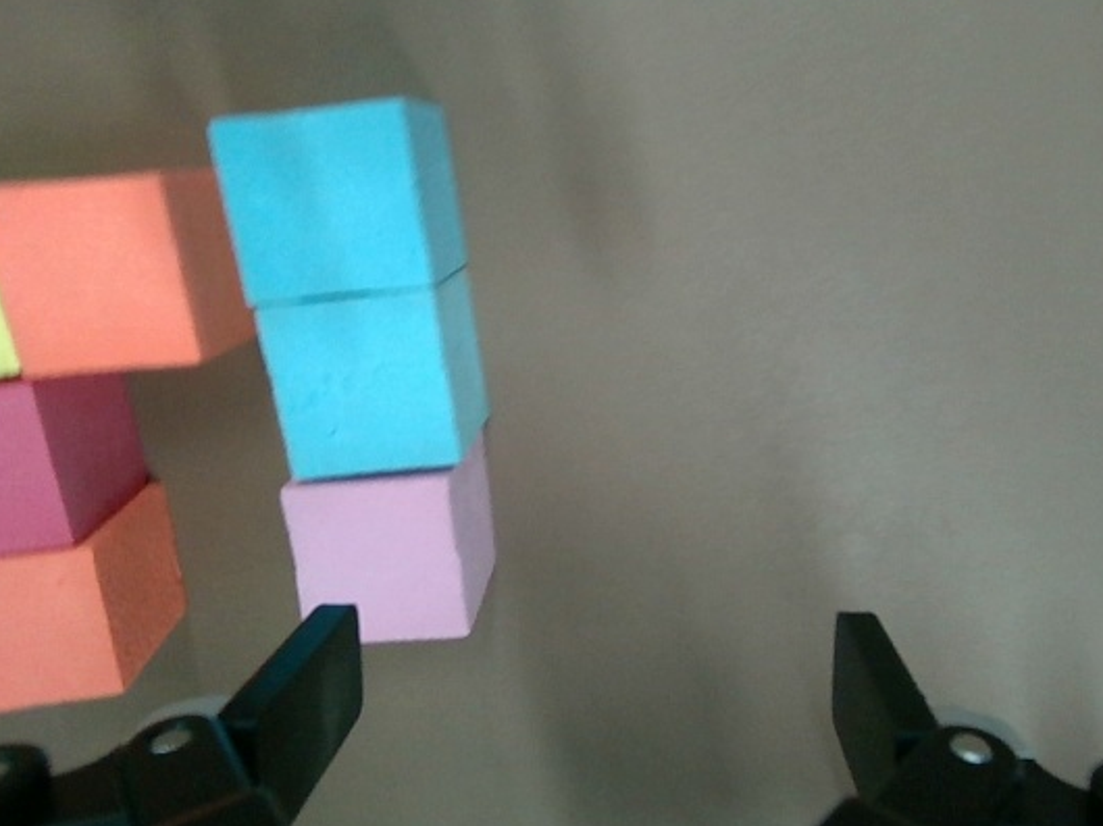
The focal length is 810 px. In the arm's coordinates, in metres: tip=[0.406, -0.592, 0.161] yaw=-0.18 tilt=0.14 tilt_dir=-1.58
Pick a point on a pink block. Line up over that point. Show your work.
Pink block: at (388, 554)
Where the gripper would land: (614, 409)
Error right in the picture ≈ -0.076 m
Error up in the picture ≈ -0.029 m
Picture right, in the arm's axes = (cos(yaw), sin(yaw)) = (cos(-0.18), sin(-0.18)) = (0.984, -0.179)
Picture up, in the arm's axes = (-sin(yaw), cos(yaw)) = (0.179, 0.984)
Move = error right × picture right + error up × picture up = -0.076 × (0.984, -0.179) + (-0.029) × (0.179, 0.984) = (-0.080, -0.015) m
New position = tip + move = (0.406, -0.592) + (-0.080, -0.015) = (0.326, -0.607) m
Distance to move = √((-0.080)² + (-0.015)²) = 0.081 m
Lined up to begin with (within 0.02 m)? 0.081 ≥ 0.02, so no
